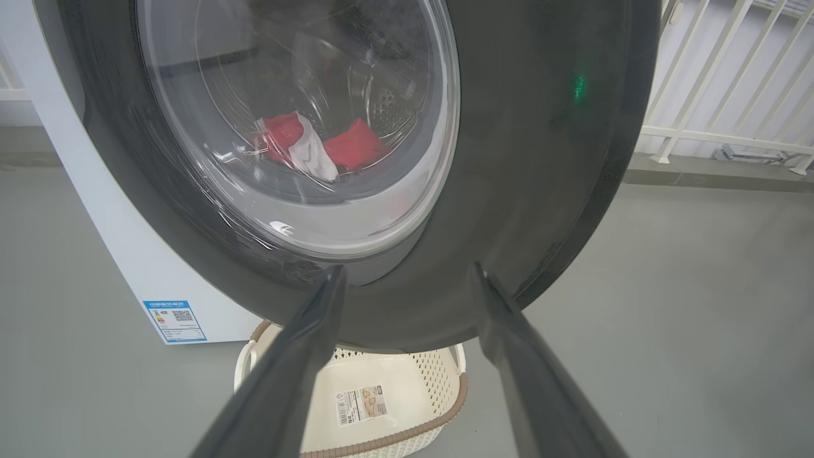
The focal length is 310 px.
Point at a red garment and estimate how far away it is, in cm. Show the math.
Position in the image: (354, 148)
Endpoints: (334, 163), (374, 134)
Size in pixels = √((374 - 334)² + (163 - 134)²) = 49 px
True size ≈ 7.2 cm
Distance from the camera = focal length × true size / size in pixels = 310 × 7.2 / 49 = 45.6 cm
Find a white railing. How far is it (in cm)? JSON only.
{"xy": [733, 81], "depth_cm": 117.9}
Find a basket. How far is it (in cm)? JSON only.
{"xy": [420, 379], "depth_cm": 53.7}
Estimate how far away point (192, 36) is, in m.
0.318
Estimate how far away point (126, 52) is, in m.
0.274
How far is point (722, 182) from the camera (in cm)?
128.6
